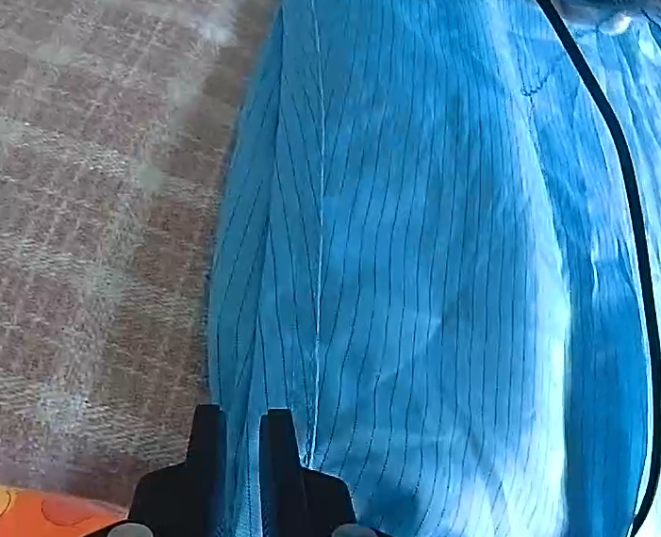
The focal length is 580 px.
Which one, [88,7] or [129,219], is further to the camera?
[88,7]

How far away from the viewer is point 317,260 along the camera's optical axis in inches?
6.79

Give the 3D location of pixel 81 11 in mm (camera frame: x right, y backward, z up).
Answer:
(-95, -199, 103)

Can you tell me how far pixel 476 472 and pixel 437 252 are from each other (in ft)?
0.234

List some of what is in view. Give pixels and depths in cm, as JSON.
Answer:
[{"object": "bright blue garment", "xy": [474, 268], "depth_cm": 19.1}, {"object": "blue jacket", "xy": [474, 209], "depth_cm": 20.3}]

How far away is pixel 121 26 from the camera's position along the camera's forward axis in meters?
0.204

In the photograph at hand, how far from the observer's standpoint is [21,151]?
16.3 centimetres

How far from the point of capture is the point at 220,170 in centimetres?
19.3

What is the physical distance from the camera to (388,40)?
24.1 centimetres

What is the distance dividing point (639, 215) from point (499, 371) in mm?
198

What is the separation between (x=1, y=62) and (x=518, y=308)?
199 millimetres

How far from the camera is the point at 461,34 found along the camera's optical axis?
259 millimetres

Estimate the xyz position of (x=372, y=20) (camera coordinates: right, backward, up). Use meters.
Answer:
(0.022, -0.247, 0.112)

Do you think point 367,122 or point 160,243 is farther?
point 367,122

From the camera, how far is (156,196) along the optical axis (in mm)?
178

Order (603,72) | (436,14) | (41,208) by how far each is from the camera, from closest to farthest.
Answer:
(41,208), (436,14), (603,72)

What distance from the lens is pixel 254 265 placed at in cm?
16.9

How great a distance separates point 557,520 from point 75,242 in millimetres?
182
